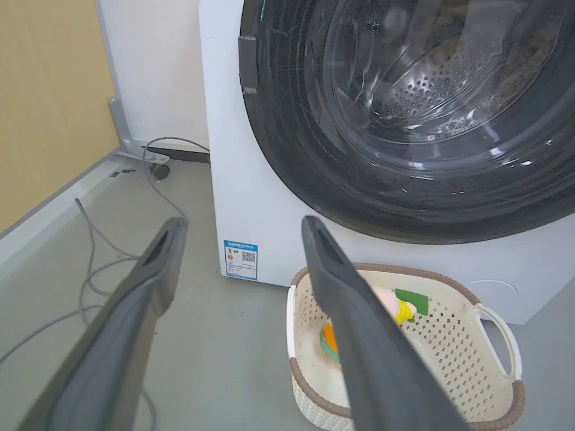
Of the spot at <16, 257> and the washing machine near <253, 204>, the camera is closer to the washing machine near <253, 204>.
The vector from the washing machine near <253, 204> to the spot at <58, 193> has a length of 67.4 cm.
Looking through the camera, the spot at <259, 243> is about 56.9 cm away.
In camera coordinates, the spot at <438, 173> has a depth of 44.9 cm.
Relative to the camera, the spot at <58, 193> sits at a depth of 78.1 cm.
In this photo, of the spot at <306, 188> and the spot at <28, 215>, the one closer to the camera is the spot at <306, 188>.
